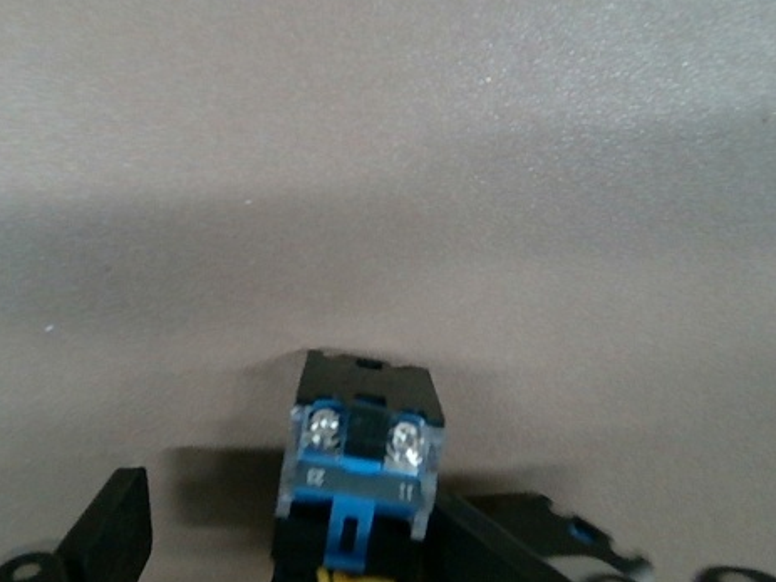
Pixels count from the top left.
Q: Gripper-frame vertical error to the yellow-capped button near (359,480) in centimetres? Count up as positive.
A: +2.3
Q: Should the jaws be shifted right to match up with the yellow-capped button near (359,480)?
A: yes
